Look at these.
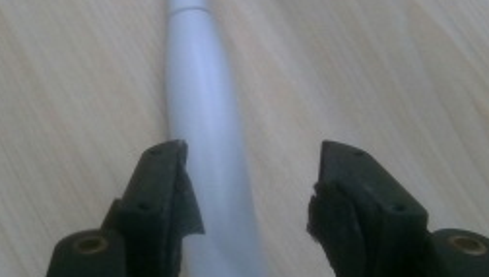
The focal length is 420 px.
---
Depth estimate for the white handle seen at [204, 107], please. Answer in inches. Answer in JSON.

{"answer_in": 5.6}

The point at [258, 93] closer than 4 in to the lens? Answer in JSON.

{"answer": false}

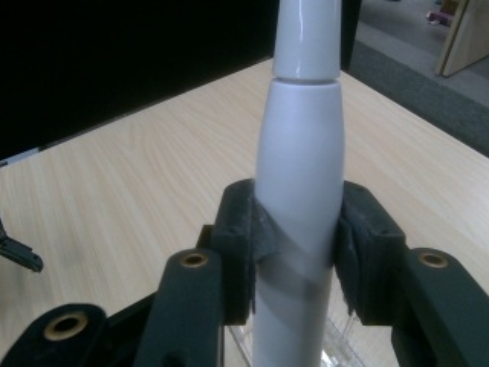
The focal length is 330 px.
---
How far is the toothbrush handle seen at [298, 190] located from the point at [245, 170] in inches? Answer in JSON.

{"answer_in": 13.4}

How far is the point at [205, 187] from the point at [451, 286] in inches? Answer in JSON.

{"answer_in": 14.4}

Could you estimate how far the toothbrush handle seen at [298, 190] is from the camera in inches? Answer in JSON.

{"answer_in": 3.3}

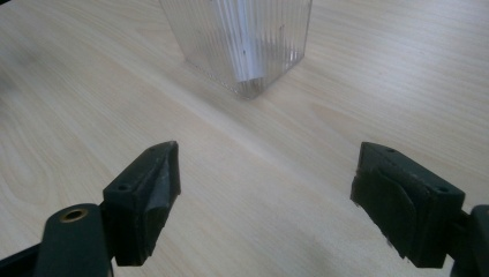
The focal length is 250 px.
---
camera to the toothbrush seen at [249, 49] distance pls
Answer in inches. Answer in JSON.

{"answer_in": 7.0}

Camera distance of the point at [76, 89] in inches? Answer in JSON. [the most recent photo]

{"answer_in": 10.2}

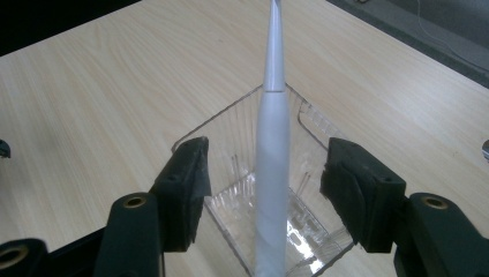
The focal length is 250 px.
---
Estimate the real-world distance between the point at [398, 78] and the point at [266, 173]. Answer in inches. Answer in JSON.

{"answer_in": 10.6}

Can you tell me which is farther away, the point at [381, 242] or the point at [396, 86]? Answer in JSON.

{"answer": "point at [396, 86]"}

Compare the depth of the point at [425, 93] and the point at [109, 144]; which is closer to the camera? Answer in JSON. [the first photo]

{"answer": "point at [109, 144]"}

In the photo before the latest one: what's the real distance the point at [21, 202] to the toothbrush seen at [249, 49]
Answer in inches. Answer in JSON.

{"answer_in": 8.2}

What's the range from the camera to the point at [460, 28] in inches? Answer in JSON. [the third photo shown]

{"answer_in": 9.5}

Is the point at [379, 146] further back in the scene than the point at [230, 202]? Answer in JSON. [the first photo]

{"answer": true}

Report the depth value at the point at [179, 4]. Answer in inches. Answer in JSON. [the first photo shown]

{"answer_in": 6.4}

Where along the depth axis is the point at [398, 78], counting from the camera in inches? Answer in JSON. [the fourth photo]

{"answer_in": 13.0}

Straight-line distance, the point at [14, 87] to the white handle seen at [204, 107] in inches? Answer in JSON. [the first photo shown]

{"answer_in": 2.9}

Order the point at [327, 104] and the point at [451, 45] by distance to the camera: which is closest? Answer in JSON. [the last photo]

{"answer": "point at [327, 104]"}

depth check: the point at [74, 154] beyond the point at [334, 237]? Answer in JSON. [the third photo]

{"answer": true}

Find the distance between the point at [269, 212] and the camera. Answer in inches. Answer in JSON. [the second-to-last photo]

{"answer_in": 6.4}

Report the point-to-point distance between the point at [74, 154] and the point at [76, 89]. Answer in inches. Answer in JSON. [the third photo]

{"answer_in": 3.4}

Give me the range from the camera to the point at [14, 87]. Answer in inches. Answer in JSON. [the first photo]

{"answer_in": 6.0}

